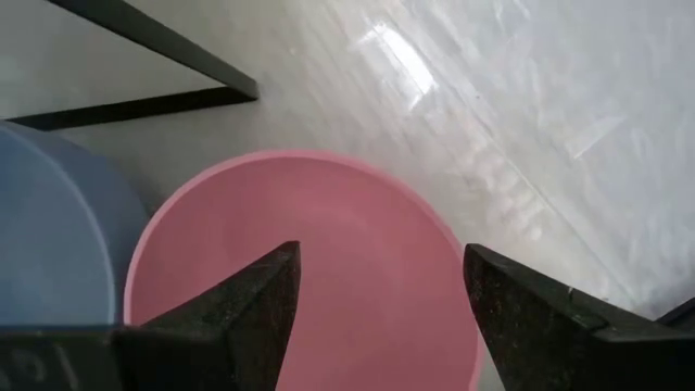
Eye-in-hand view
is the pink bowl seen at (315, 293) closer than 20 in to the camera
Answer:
yes
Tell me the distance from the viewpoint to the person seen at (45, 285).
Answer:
no person in this image
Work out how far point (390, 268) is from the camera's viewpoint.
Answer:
7.9 in
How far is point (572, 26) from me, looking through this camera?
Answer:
7.4 in
